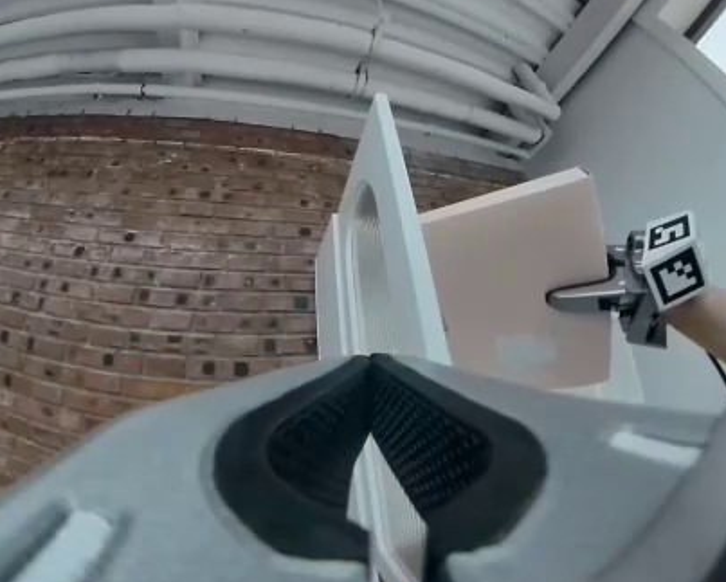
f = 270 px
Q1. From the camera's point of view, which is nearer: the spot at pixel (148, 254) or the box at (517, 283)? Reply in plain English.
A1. The box at (517, 283) is the nearer one.

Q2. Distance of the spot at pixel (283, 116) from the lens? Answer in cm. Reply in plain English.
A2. Roughly 96.9 cm from the viewpoint.

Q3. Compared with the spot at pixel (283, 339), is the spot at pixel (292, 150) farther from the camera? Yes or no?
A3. yes

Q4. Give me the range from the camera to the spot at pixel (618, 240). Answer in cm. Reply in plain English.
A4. Roughly 98.2 cm from the viewpoint.

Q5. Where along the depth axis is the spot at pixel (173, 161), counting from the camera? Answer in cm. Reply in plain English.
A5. The depth is 78.7 cm.

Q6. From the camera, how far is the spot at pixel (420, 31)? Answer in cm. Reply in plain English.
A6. About 87.7 cm.

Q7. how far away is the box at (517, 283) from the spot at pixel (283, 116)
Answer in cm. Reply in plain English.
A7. Looks like 111.4 cm.

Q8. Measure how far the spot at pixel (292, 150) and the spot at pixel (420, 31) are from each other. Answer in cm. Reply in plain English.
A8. Best guess: 84.6 cm.

